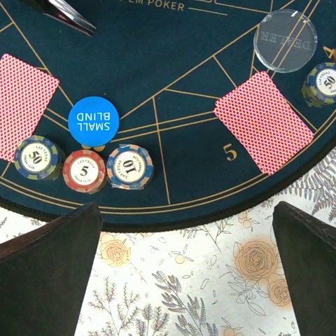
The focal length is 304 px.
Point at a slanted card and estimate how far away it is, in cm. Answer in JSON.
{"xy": [263, 130], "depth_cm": 30.6}
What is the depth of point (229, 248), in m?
0.305
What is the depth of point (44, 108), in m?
0.301
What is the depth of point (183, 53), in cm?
30.8
